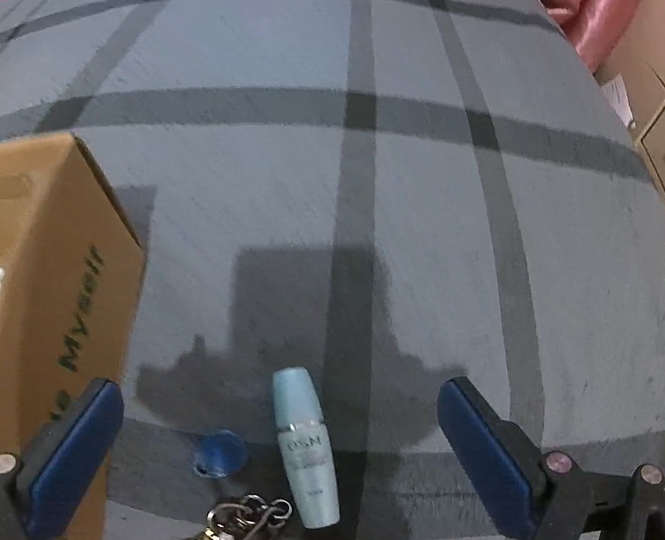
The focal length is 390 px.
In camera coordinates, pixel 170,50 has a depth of 358 mm.
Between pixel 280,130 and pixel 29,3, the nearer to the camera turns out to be pixel 280,130.
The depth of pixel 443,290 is 241 mm.
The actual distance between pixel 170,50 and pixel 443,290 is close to 382 mm.
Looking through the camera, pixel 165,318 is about 219 mm away.
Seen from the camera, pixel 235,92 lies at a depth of 323 mm.
